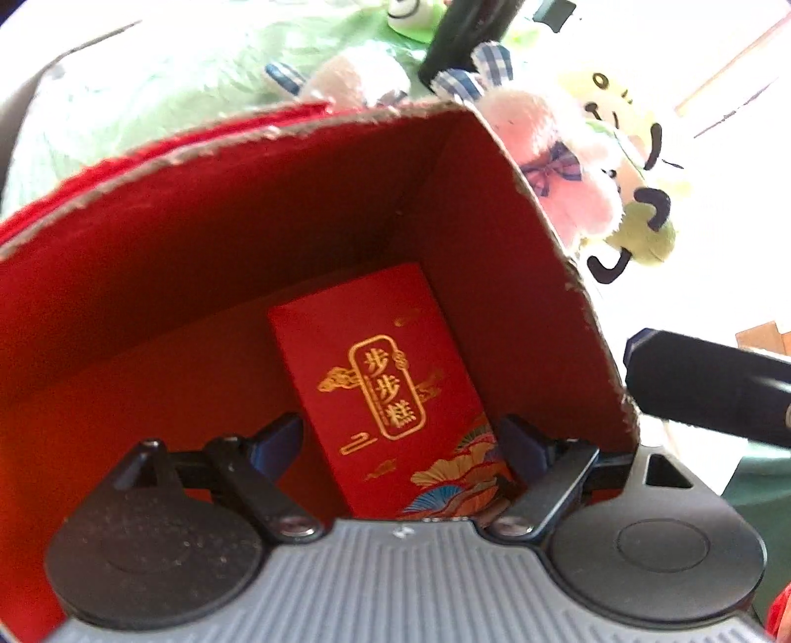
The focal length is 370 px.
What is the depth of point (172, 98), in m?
0.223
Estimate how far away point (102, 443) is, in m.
0.152
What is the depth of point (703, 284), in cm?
40.4
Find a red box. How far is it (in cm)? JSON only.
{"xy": [391, 402], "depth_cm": 17.3}
